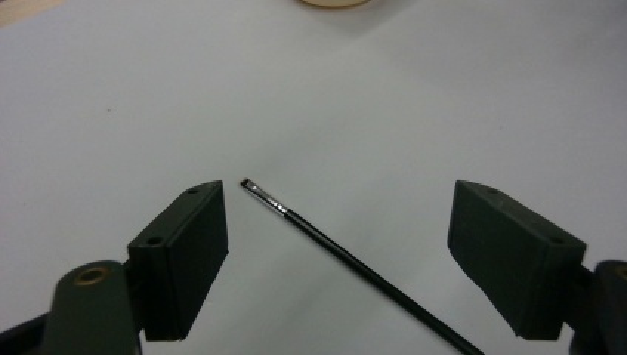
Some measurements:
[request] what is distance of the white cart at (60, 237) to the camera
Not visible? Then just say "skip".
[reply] skip
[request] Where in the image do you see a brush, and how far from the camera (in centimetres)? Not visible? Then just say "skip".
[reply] (355, 259), 16.3 cm
